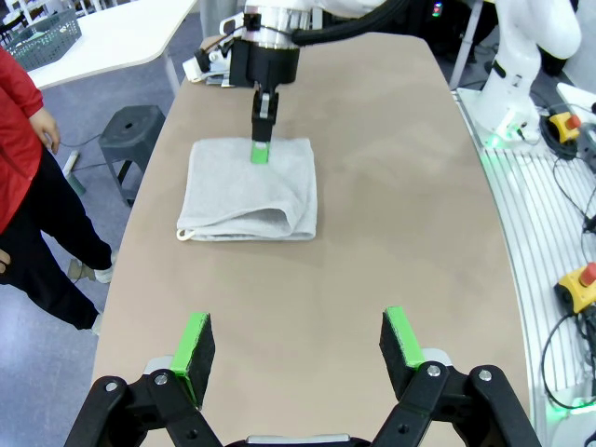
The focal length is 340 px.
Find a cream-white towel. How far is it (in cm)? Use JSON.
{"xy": [252, 191], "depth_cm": 48.6}
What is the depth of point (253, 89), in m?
0.651
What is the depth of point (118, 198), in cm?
164.3
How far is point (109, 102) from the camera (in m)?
2.093
